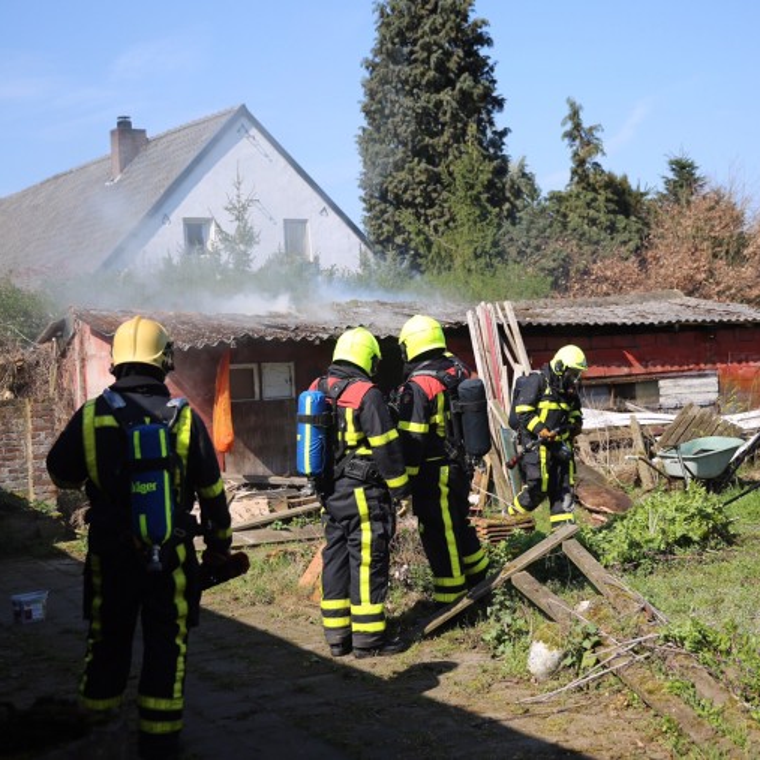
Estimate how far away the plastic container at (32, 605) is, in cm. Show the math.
Opposite edges: (11, 607), (47, 607)
Physical span ≈ 28.9 cm
Span in pixels = 47 - 11 = 36 px
Focal length ≈ 950 px
Distance from the camera = focal length · physical span / span in pixels = 950 · 28.9 / 36 = 762.6 cm
